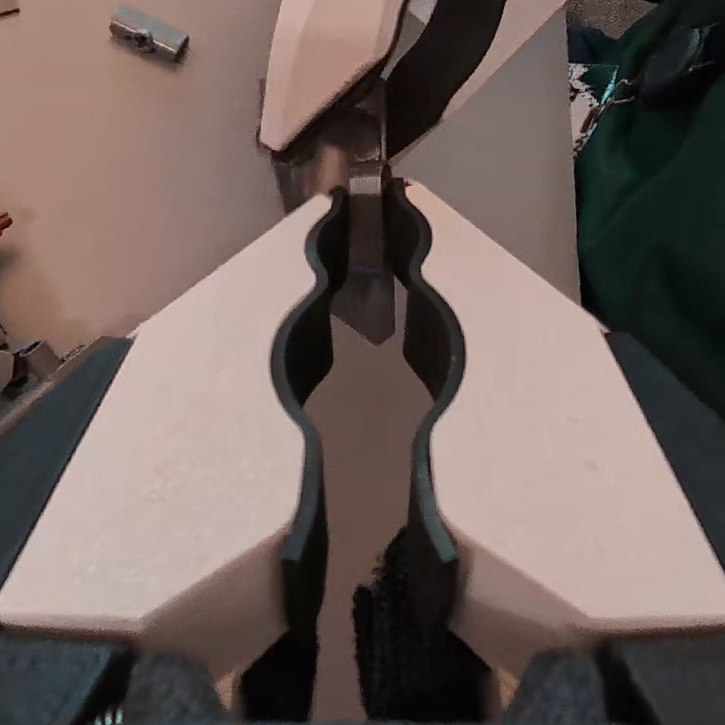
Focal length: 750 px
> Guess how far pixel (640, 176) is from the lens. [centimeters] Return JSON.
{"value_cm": 28.8}
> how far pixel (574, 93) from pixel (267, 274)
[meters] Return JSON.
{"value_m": 0.272}
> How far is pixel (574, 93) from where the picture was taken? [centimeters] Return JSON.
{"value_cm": 32.7}
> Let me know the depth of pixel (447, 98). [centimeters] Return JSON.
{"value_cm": 14.1}
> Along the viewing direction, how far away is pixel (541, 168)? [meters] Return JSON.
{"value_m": 0.301}
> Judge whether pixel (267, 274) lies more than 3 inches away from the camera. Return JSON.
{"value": true}
